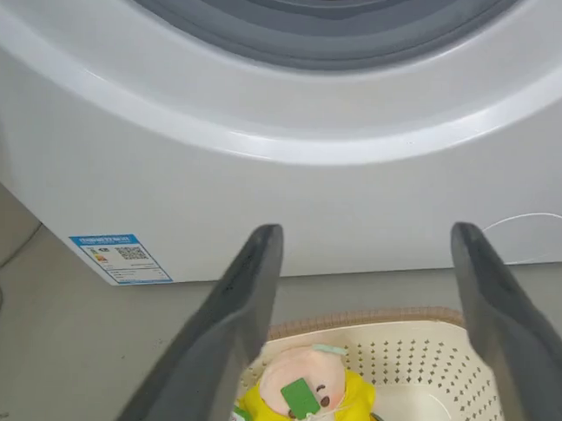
Of the spot at [17, 142] and the spot at [25, 49], the more remote from the camera is the spot at [17, 142].
The scene depth at the spot at [287, 3] is 13.7 inches.
Of the spot at [414, 243] and the spot at [479, 202], the one sitting further away is the spot at [414, 243].
The spot at [426, 255] has a depth from the camera of 18.8 inches.
The distance between the lens and the spot at [175, 66] is 13.0 inches.
